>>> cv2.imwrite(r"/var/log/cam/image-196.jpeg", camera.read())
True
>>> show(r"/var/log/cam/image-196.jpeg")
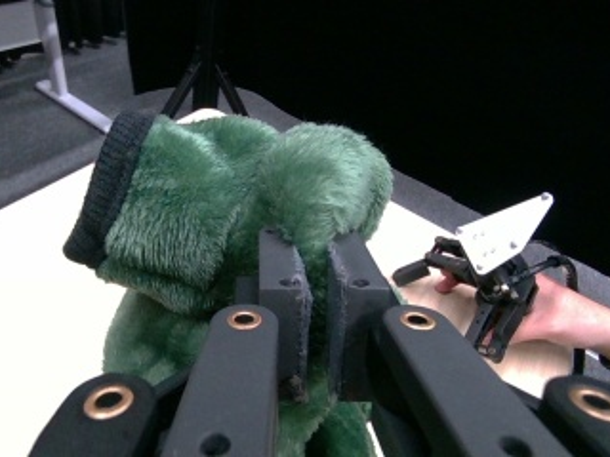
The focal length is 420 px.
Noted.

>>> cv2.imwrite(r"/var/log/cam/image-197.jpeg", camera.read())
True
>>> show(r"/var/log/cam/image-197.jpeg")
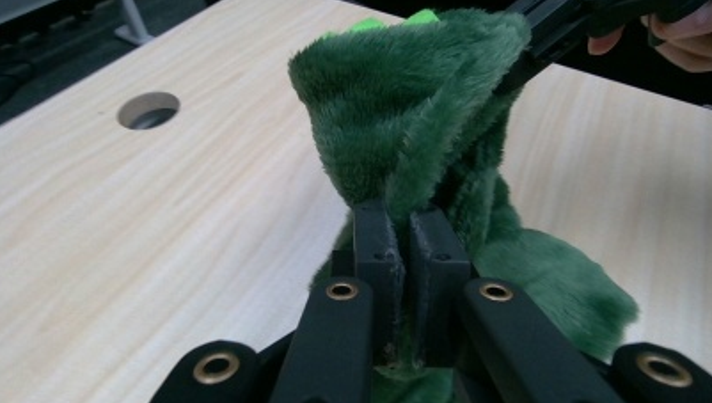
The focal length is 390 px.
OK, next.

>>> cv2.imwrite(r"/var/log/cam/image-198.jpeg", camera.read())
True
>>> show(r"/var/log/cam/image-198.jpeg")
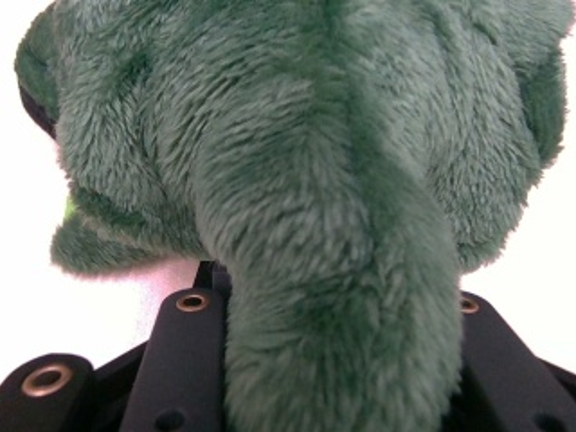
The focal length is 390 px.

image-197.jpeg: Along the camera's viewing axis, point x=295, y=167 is 285 mm out.
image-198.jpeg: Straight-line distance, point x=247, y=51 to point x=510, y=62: 58 mm.
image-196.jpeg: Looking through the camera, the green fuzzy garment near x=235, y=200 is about 115 mm away.
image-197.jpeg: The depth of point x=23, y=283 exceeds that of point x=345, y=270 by 138 mm.
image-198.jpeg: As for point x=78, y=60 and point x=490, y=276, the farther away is point x=490, y=276.
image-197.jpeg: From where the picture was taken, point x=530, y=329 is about 62 mm away.
